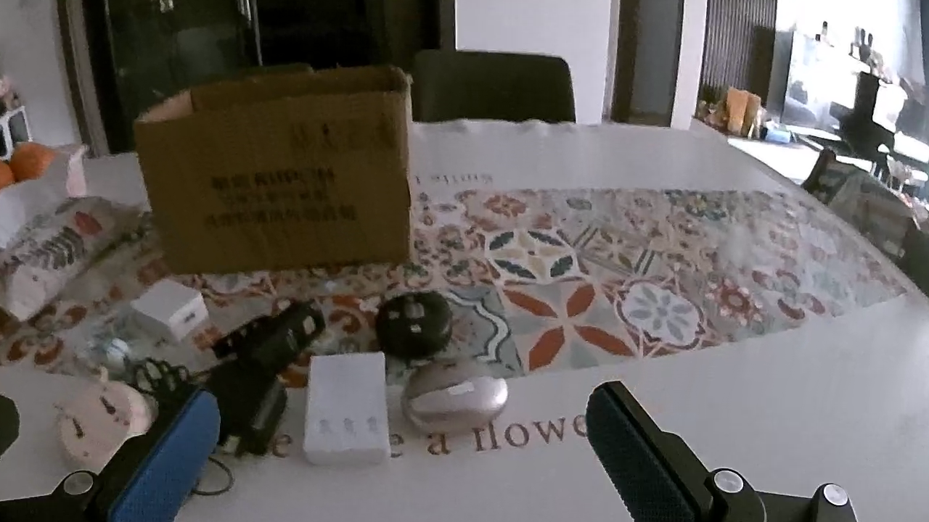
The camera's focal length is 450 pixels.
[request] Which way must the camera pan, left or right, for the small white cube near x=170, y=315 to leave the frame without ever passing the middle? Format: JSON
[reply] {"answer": "right"}
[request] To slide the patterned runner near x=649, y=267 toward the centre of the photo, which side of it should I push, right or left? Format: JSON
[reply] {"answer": "right"}
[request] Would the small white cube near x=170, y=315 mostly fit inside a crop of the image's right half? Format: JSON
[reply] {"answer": "no"}
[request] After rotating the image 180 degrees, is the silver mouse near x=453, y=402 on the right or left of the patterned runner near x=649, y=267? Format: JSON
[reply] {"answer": "right"}
